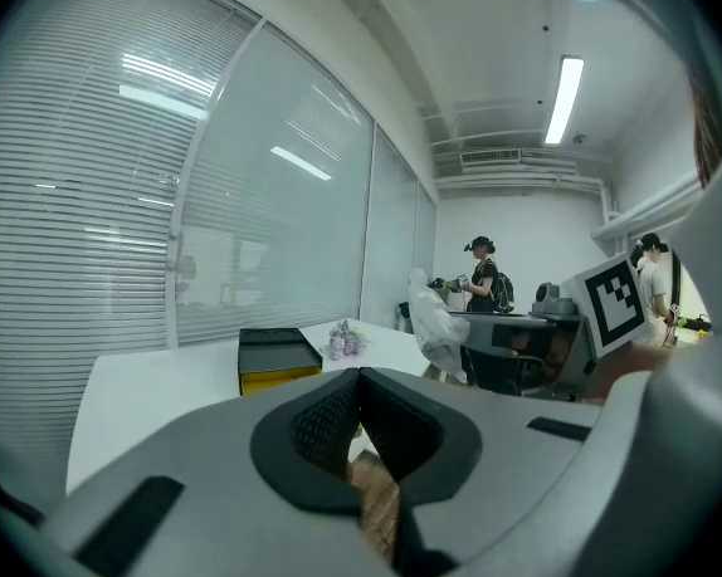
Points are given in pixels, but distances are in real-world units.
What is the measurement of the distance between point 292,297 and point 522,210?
373.1 cm

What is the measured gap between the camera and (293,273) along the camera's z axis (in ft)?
2.768

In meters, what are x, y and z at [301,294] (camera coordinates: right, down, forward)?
(-0.290, 0.032, 0.897)

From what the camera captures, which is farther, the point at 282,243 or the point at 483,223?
the point at 483,223

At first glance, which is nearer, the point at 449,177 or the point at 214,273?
the point at 214,273

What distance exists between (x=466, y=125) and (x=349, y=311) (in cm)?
316.4

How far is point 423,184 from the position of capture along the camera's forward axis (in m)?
2.267

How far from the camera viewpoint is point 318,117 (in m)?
0.792

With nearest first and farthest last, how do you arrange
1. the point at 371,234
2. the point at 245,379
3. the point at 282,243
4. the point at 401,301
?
1. the point at 245,379
2. the point at 282,243
3. the point at 371,234
4. the point at 401,301

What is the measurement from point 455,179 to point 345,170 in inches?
99.98

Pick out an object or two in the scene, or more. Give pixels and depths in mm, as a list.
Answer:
- box (273, 355): 461 mm

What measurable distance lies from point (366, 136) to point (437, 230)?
240.6cm

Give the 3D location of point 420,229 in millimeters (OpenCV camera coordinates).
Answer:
(785, -768, 2361)

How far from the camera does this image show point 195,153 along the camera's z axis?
0.408 meters

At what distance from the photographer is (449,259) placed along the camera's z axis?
10.117 feet

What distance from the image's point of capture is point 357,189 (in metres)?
1.166

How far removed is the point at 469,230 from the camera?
2.935m

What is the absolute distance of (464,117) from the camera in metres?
1.941
